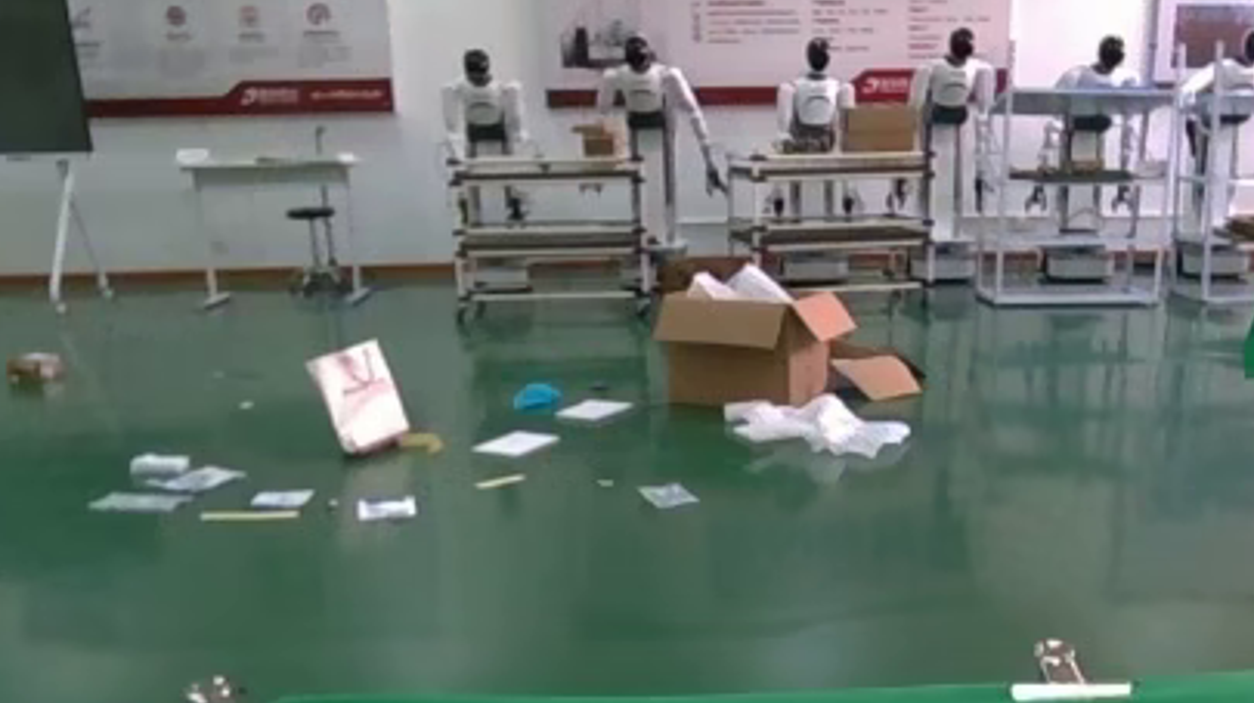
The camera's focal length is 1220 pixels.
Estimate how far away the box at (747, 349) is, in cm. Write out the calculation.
Real size ≈ 63.4 cm
Opposite edges: (664, 351), (828, 348)
Size in the image = √((828 − 664)² + (351 − 348)²) = 164 px
Distance from the camera = focal length × real size ÷ size in the image = 1220 × 63.4 ÷ 164 = 471.6 cm
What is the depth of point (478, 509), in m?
3.656
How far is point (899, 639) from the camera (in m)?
2.784
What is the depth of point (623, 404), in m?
4.775
